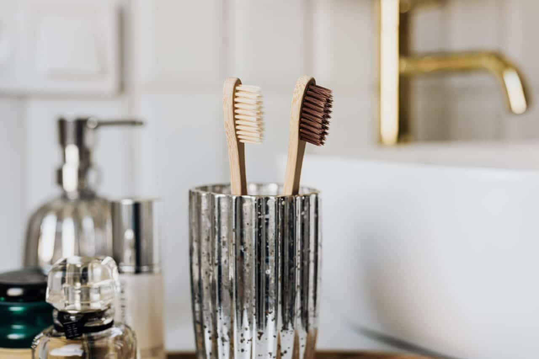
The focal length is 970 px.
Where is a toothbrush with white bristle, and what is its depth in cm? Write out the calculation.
Location: (241, 126)
Endpoints: (238, 195), (241, 81)
Span in the image = √((241 - 238)² + (195 - 81)²) = 114 px
Actual span ≈ 5.2 cm
Depth = focal length · actual span / span in the image = 970 · 5.2 / 114 = 44.2 cm
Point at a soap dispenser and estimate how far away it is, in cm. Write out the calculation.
Location: (74, 203)
Endpoints: (46, 272), (93, 118)
Span in the image = √((93 - 46)² + (272 - 118)²) = 161 px
Actual span ≈ 9.9 cm
Depth = focal length · actual span / span in the image = 970 · 9.9 / 161 = 59.6 cm
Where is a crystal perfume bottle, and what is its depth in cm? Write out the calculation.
Location: (84, 312)
Endpoints: (82, 256), (86, 358)
Span in the image = √((86 - 82)² + (358 - 256)²) = 102 px
Actual span ≈ 4.7 cm
Depth = focal length · actual span / span in the image = 970 · 4.7 / 102 = 44.7 cm
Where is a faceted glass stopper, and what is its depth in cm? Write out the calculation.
Location: (83, 283)
Endpoints: (47, 289), (118, 278)
Span in the image = √((118 - 47)² + (289 - 278)²) = 72 px
Actual span ≈ 3.3 cm
Depth = focal length · actual span / span in the image = 970 · 3.3 / 72 = 44.5 cm
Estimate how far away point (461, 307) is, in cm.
47.9
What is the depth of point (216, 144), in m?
0.699
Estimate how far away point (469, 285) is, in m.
0.473
